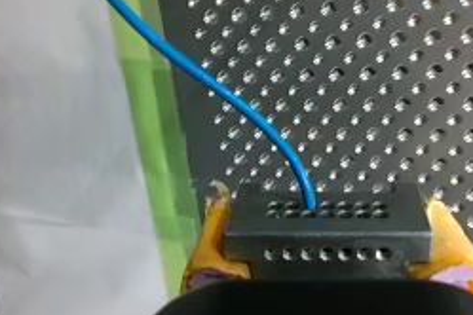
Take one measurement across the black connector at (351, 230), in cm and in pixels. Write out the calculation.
Actual size: about 4.0 cm
Endpoints: (227, 230), (430, 230)
Apparent size = 430 - 227 = 203 px
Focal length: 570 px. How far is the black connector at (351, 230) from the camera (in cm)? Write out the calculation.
Depth = focal length * actual size / apparent size = 570 * 4.0 / 203 = 11.2 cm
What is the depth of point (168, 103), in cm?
40.5
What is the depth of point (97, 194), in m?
0.478
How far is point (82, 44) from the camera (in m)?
0.413
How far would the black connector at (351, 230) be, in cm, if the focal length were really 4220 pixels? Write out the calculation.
Depth = focal length * actual size / apparent size = 4220 * 4.0 / 203 = 83.2 cm
